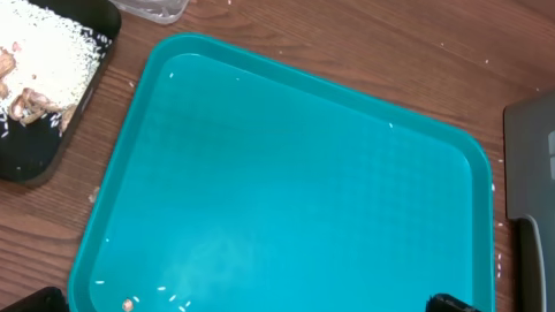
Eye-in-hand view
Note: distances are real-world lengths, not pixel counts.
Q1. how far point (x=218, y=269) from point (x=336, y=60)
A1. 281 mm

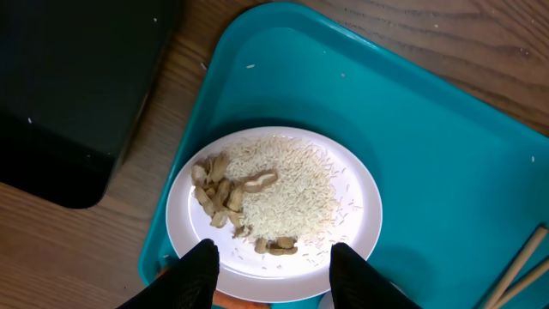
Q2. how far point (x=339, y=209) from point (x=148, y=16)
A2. 212 mm

